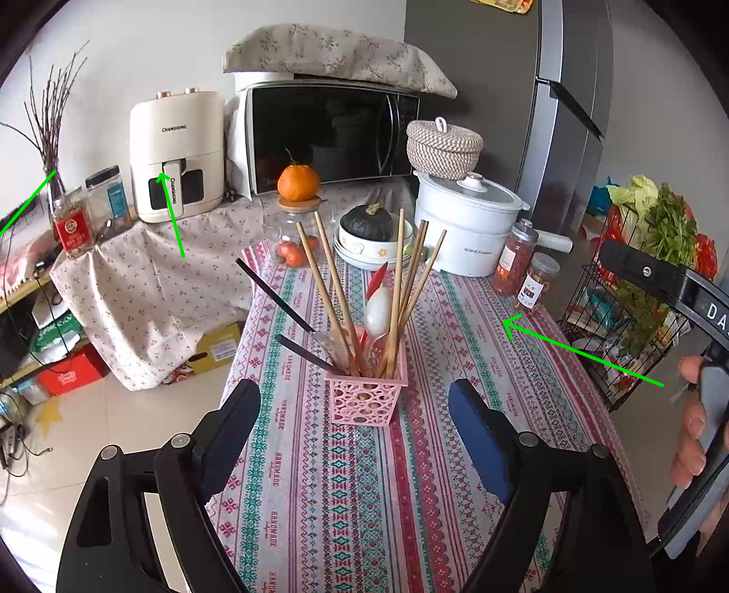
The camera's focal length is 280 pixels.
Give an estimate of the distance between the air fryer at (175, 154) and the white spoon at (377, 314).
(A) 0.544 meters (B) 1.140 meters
A
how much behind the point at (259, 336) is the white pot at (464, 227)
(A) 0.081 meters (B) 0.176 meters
A
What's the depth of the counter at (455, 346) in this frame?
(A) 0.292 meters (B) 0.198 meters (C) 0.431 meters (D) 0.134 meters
C
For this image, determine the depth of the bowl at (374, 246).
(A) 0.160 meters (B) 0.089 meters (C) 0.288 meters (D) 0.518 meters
D
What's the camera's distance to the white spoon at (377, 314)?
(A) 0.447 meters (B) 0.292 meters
B
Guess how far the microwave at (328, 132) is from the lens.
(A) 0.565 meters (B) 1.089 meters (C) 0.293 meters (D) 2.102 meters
A
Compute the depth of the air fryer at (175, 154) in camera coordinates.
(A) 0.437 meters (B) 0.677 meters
A
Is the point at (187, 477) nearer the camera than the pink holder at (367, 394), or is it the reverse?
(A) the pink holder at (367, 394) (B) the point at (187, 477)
B
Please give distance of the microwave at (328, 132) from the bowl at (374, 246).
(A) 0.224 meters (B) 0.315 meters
B
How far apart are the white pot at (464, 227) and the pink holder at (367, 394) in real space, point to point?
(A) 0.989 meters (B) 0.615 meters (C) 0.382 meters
C
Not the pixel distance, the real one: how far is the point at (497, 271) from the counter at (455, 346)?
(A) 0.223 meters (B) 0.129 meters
A
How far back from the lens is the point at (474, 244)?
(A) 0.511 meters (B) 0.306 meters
A
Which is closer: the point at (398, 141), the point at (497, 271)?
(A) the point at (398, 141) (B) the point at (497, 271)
B
